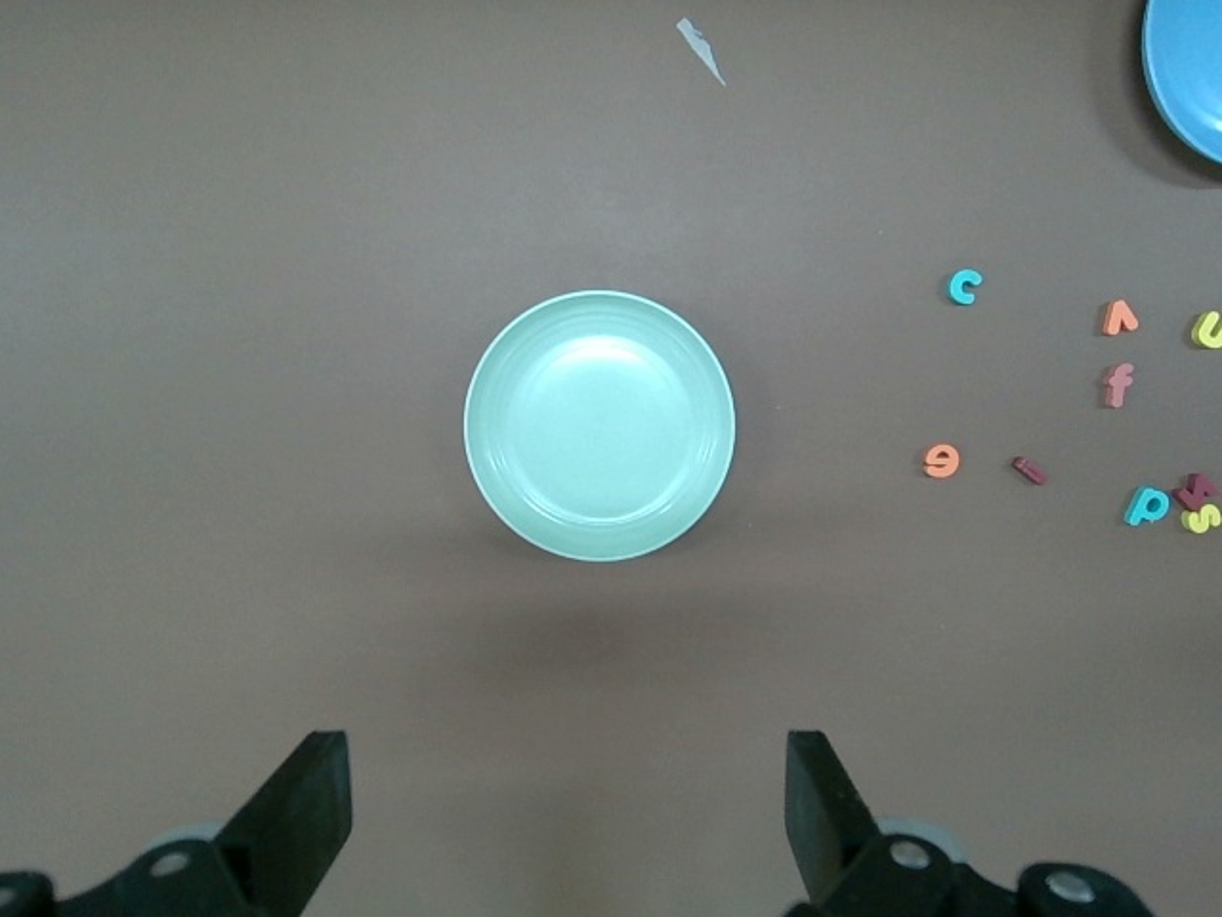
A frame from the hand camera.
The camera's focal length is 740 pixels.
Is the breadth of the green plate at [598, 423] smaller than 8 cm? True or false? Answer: False
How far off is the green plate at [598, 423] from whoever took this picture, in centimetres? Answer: 55.7 cm, roughly.
